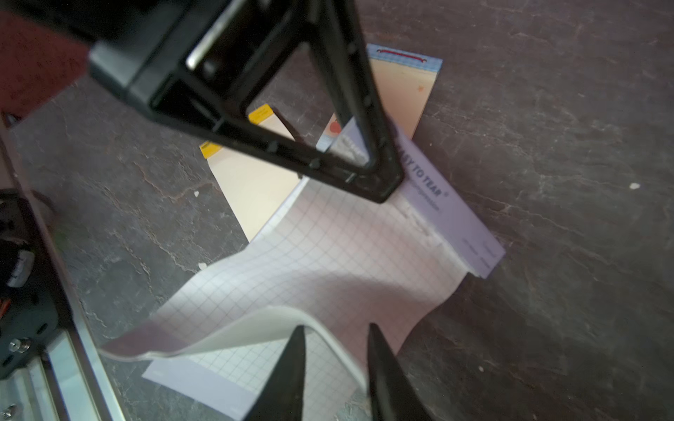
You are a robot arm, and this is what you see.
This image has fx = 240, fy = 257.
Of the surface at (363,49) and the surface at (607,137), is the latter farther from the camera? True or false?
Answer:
true
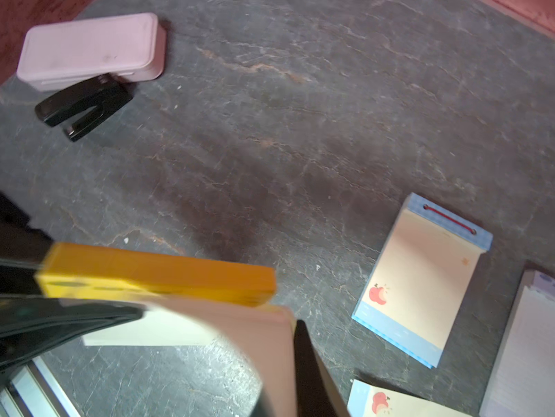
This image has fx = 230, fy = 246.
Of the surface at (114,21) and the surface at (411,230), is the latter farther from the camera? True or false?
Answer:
false
